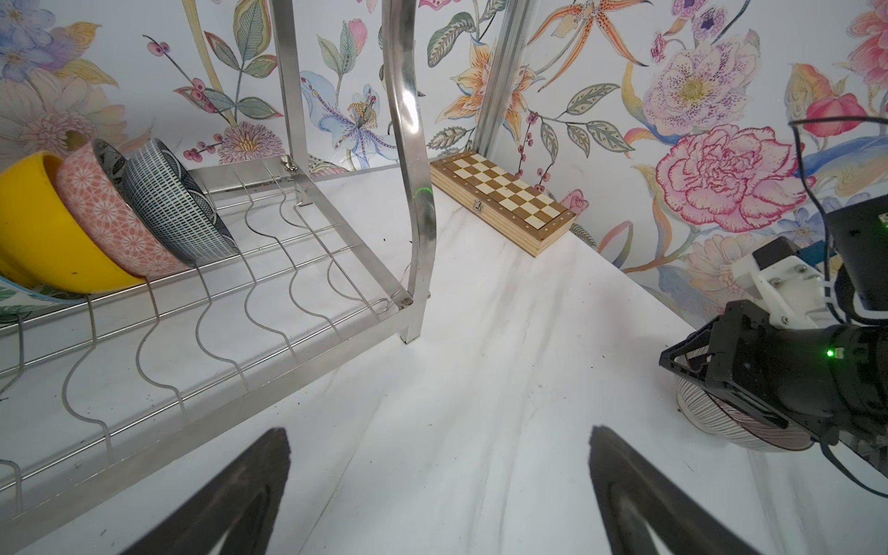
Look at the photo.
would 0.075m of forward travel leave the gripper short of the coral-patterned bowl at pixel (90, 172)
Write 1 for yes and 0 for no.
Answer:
1
